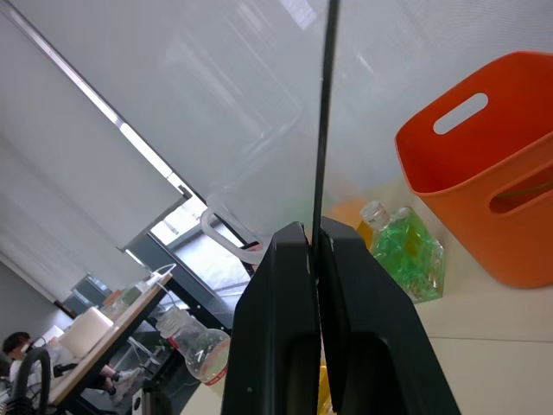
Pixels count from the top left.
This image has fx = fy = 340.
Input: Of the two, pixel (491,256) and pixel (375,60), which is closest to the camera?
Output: pixel (491,256)
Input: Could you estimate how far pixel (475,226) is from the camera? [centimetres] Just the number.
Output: 30.6
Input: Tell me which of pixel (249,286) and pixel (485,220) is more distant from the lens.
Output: pixel (485,220)
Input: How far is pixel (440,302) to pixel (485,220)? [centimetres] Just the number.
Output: 15.0
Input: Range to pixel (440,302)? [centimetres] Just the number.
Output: 40.6
